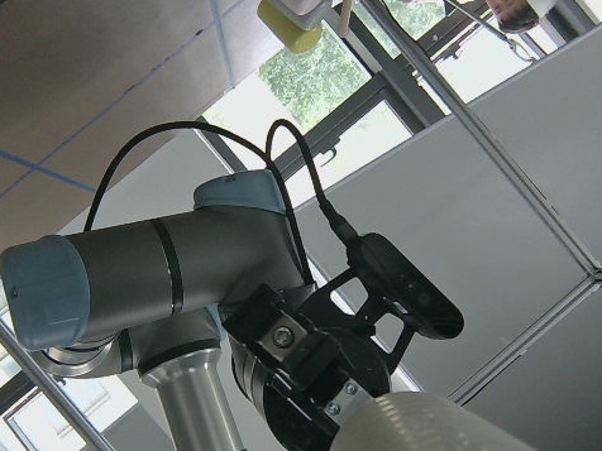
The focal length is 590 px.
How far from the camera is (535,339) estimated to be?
1.402 metres

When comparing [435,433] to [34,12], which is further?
[34,12]

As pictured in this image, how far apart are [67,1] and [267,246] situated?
41.0 cm

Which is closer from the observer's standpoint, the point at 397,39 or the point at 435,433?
the point at 435,433

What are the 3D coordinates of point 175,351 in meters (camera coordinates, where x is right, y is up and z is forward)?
(-0.136, -0.137, 0.630)

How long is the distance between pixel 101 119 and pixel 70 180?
19.1 centimetres

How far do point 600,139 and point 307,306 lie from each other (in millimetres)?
2309

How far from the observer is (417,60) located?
1.405m

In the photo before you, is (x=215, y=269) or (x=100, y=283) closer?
(x=100, y=283)

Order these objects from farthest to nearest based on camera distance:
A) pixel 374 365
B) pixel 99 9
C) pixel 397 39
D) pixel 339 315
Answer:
pixel 397 39 → pixel 99 9 → pixel 339 315 → pixel 374 365

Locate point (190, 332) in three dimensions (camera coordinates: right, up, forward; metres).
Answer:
(-0.122, -0.119, 0.642)

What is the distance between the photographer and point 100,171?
1.231m

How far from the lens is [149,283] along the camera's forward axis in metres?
0.429

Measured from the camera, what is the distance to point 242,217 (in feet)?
1.594

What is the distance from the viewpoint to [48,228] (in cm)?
129.7

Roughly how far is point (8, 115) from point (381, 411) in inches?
29.79

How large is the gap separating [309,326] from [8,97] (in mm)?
628

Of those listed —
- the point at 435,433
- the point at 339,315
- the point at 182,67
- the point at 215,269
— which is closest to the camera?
the point at 435,433

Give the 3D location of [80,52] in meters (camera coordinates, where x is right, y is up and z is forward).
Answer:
(-0.292, 0.229, 0.790)

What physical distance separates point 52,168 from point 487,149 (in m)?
0.978

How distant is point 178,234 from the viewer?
452mm

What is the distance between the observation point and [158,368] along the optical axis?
627mm

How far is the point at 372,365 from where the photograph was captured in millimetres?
378
